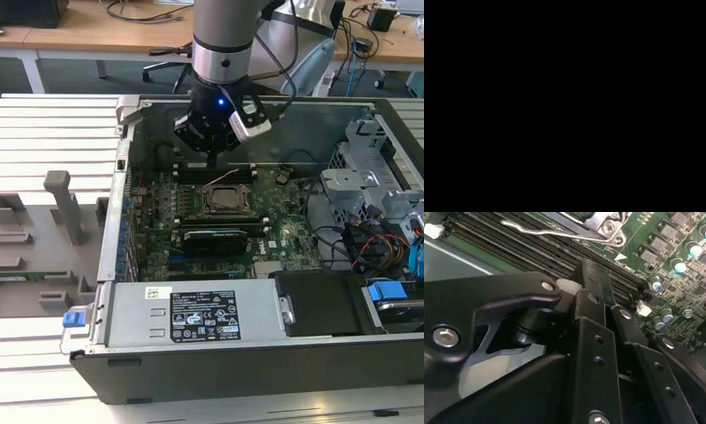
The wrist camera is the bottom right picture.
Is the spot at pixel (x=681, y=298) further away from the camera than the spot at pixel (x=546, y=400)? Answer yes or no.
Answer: Yes
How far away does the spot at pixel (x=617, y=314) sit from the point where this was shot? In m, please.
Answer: Approx. 0.124m
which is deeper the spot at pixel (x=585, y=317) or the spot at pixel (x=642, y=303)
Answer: The spot at pixel (x=642, y=303)
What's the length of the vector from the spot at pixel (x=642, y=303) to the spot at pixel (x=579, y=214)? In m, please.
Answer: Approx. 0.077m
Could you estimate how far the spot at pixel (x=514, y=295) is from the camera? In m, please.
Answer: Approx. 0.097m
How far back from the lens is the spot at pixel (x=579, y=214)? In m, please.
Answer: Approx. 0.186m
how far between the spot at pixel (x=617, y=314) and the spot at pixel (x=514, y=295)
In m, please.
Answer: Approx. 0.047m
